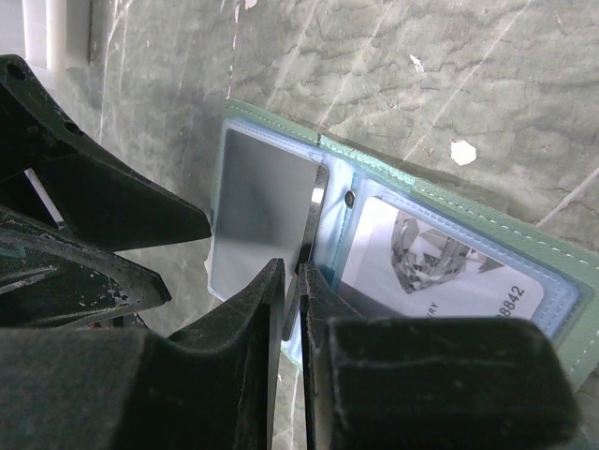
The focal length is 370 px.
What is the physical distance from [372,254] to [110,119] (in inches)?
10.46

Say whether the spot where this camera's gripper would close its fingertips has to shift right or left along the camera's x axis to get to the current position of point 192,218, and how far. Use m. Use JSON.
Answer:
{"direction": "left", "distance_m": 0.052}

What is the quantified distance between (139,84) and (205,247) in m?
0.12

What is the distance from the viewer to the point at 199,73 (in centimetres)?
19.0

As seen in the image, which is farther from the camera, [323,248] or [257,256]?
[257,256]

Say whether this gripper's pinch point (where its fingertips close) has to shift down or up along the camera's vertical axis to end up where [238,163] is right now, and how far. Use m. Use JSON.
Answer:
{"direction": "up", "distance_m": 0.043}

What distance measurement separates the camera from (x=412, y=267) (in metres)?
0.11

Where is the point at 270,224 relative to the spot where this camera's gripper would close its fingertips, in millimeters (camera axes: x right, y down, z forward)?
(-12, -16, 8)

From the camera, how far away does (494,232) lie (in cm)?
9.8

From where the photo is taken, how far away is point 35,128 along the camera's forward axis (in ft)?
0.53

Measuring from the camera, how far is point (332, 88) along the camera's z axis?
0.431 ft

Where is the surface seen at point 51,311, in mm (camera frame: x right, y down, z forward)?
(-97, 34, 139)

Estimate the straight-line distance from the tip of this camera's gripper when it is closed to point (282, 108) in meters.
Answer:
0.06

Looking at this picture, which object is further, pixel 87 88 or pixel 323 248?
pixel 87 88

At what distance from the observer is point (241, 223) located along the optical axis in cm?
17.0

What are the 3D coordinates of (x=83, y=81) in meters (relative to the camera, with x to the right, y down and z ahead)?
(-0.200, -0.127, 0.326)

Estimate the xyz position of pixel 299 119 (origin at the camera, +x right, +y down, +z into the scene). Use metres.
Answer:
(-0.003, -0.041, 0.146)

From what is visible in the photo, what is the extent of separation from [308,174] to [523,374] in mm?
115

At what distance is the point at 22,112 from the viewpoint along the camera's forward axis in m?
0.16

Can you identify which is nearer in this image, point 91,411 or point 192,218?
point 91,411

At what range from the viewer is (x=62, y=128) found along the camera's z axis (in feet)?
0.56

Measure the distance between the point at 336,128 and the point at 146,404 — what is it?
0.12 metres

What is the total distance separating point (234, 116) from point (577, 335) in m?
0.15

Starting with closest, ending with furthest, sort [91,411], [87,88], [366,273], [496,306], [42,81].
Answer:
[91,411]
[496,306]
[366,273]
[42,81]
[87,88]

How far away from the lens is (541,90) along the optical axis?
8.7 centimetres

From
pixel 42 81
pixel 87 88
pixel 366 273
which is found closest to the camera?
pixel 366 273

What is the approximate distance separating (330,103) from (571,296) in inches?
3.69
